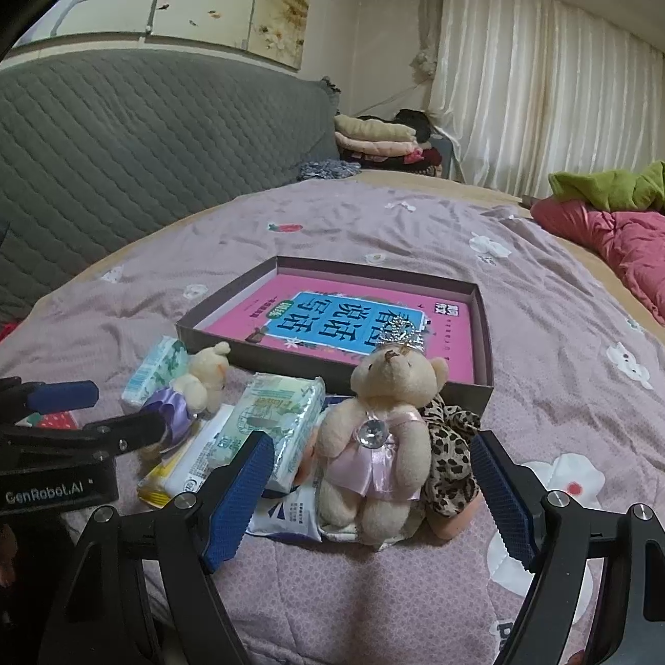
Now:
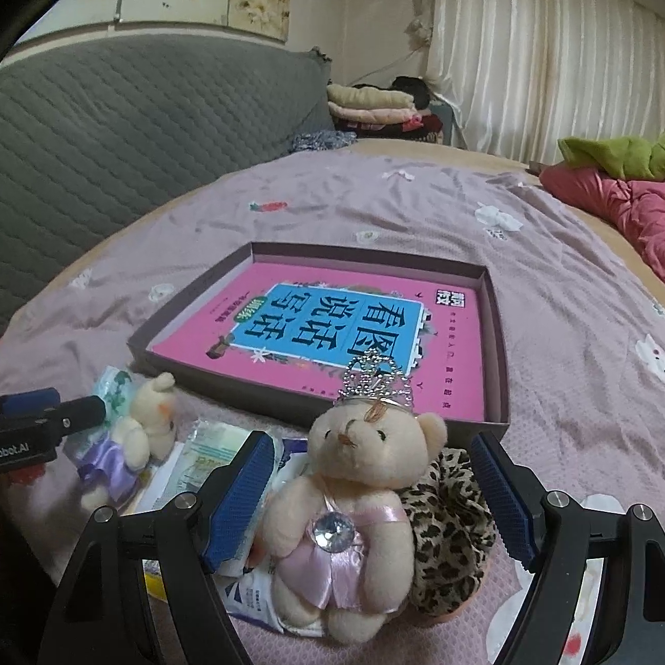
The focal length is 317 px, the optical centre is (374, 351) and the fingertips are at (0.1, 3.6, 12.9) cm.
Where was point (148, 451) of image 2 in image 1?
[207, 399]
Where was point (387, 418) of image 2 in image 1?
[411, 355]
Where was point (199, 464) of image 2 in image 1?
[258, 403]
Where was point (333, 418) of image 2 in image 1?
[373, 357]
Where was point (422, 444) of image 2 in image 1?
[433, 377]
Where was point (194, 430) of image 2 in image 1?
[253, 381]
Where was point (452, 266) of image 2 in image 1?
[448, 283]
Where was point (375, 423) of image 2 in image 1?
[405, 355]
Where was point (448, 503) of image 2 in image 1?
[451, 426]
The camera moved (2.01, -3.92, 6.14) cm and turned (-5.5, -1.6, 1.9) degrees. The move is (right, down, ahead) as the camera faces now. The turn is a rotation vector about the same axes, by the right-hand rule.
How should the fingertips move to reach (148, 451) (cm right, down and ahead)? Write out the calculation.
Match in image 1: (207, 399)
Lens distortion: too large to triangulate
Depth by eye ~ 14.4 cm
Right of the camera ~ -13.2 cm
Down from the camera ~ 5.8 cm
Offset = (right, down, depth) - fingertips = (-13.2, 5.8, 14.4) - (0.1, 3.6, 12.9) = (-13.3, 2.2, 1.5) cm
If I closed now, would that point be between the fingertips? no
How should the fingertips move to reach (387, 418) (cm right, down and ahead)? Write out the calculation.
Match in image 1: (411, 355)
Lens distortion: small
Without the rotation = (411, 355) rotated by (5.5, 1.6, -1.9) degrees = (420, 323)
Shift in y = 323 - 418 = -95 px
Pixels from centre = 323 - 351 = -28 px
Depth = (focal length * move down - pixels from centre * move ahead) / shift = (317 * (-3.92) - (-28) * 6.14) / (-95) = (-1242.64 - (-171.92)) / (-95) = -1070.72 / (-95) = 11.3 cm
Right of the camera = (x - centre x) * depth / focal length = (387 - 374) * 11.3 / 317 = 0.5 cm
Down from the camera = (y - centre y) * depth / focal length = (418 - 351) * 11.3 / 317 = 2.4 cm
Offset = (right, down, depth) - fingertips = (0.5, 2.4, 11.3) - (0.1, 3.6, 12.9) = (0.4, -1.2, -1.6) cm
If I closed now, would that point be between the fingertips? maybe
